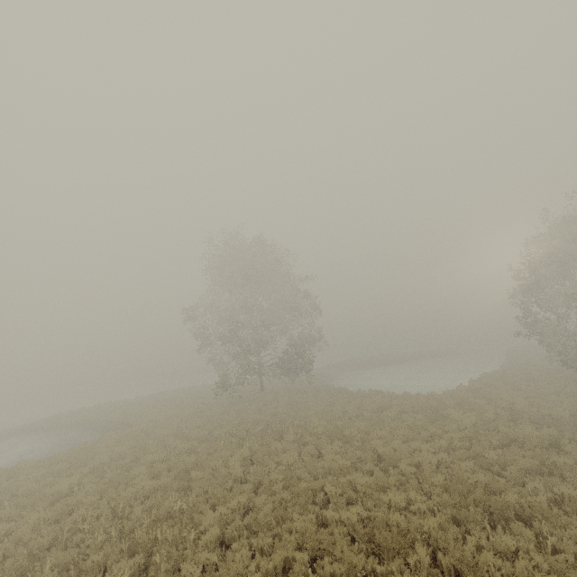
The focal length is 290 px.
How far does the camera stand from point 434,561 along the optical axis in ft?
22.7

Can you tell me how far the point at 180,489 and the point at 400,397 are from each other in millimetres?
18114

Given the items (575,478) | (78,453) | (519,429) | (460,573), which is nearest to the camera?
(460,573)

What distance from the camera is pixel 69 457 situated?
16.1 metres

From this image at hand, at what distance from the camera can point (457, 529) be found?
7445mm

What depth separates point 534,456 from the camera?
10633 millimetres

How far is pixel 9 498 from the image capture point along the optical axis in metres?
11.9

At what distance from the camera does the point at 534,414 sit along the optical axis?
15.5m

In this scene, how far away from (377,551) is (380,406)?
542 inches

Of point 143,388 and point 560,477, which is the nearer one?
point 560,477

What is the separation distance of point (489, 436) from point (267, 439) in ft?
36.3

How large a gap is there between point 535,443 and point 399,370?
32851mm

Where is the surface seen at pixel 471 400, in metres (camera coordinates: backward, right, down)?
(-19.38, 12.26, 7.54)

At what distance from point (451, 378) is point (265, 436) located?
87.4 feet

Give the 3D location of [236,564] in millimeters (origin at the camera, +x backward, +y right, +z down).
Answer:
(-6941, -1247, 6649)

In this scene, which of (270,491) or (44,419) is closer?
(270,491)

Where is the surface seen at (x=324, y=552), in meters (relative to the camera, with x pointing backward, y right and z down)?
(-7.21, 0.89, 6.59)

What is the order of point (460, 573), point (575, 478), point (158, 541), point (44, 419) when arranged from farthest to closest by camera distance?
point (44, 419), point (575, 478), point (158, 541), point (460, 573)

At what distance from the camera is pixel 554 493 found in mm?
8727

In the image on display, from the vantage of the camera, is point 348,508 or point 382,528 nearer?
point 382,528

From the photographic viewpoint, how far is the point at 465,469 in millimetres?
10430

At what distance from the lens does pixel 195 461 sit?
13.8 m
